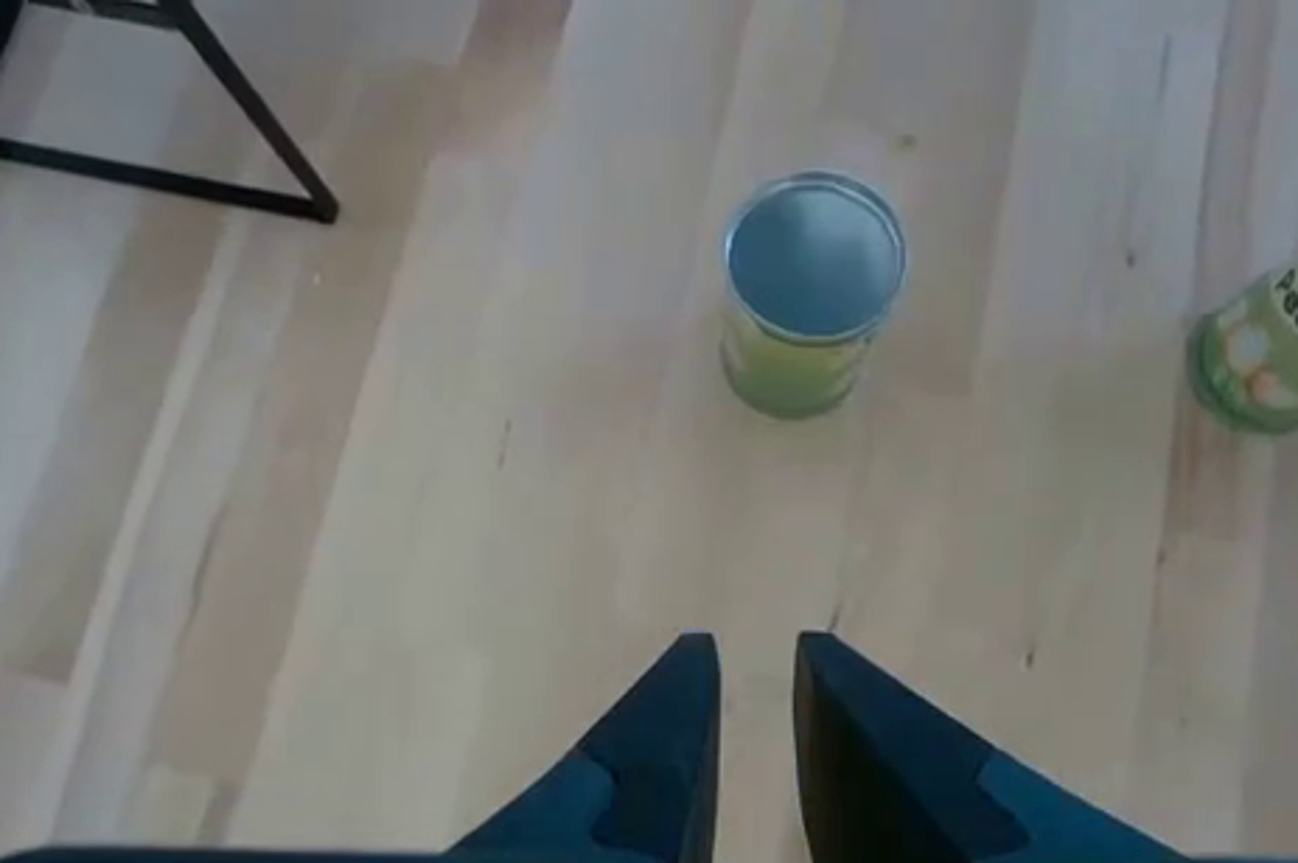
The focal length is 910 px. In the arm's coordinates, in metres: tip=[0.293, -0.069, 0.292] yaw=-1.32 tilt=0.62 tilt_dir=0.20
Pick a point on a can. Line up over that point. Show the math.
Can: at (814, 239)
Going straight down, the gripper lands at: (669, 742)
Offset right in the image: about 0.051 m
Offset up in the image: about 0.180 m
Image right, in the arm's axes = (cos(yaw), sin(yaw)) = (cos(-1.32), sin(-1.32)) = (0.248, -0.969)
Image up, in the arm's axes = (-sin(yaw), cos(yaw)) = (0.969, 0.248)
Move = offset right * image right + offset up * image up = 0.051 * (0.248, -0.969) + 0.180 * (0.969, 0.248) = (0.187, -0.005) m
New position = tip + move = (0.293, -0.069) + (0.187, -0.005) = (0.480, -0.074) m
Length of the move = sqrt(0.187^2 + (-0.005)^2) = 0.187 m
Lined up already (within 0.02 m)? 0.187 >= 0.02, so no
